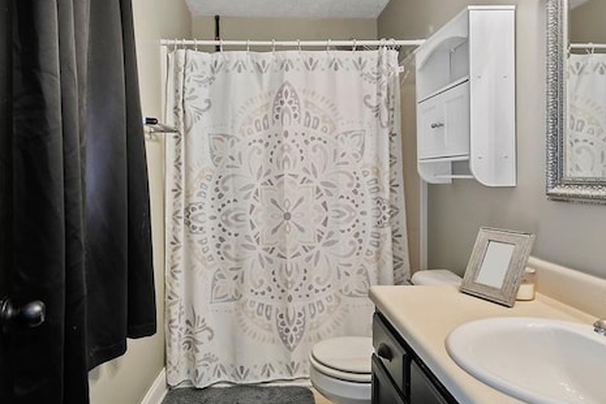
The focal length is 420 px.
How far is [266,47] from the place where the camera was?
3.07 meters

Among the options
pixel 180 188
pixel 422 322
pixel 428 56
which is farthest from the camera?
pixel 180 188

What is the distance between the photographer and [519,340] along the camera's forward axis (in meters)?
0.99

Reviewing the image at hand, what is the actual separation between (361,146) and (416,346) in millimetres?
1476

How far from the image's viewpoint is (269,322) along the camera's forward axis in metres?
2.28

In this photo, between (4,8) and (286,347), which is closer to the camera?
(4,8)

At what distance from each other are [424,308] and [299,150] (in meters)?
1.27

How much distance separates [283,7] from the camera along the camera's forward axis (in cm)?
291

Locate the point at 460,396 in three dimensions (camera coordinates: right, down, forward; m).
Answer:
(0.27, 0.33, 0.73)

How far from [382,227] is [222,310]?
98 centimetres

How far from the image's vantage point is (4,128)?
0.70 m

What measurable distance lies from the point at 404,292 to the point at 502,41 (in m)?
0.94

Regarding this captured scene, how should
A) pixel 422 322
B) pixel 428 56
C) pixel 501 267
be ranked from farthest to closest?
pixel 428 56 → pixel 501 267 → pixel 422 322

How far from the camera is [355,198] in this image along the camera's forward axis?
2278 millimetres

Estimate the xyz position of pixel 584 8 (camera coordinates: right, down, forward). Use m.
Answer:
(0.76, -0.52, 1.19)

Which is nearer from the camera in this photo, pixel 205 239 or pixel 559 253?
pixel 559 253

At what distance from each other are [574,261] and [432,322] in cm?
51

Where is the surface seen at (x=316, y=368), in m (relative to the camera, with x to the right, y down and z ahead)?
(0.05, 0.69, 1.75)

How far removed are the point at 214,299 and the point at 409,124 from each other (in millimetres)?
1485

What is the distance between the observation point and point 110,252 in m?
1.13

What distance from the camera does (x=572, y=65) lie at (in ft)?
4.02

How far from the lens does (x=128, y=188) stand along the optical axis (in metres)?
1.25

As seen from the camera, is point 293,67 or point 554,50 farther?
point 293,67
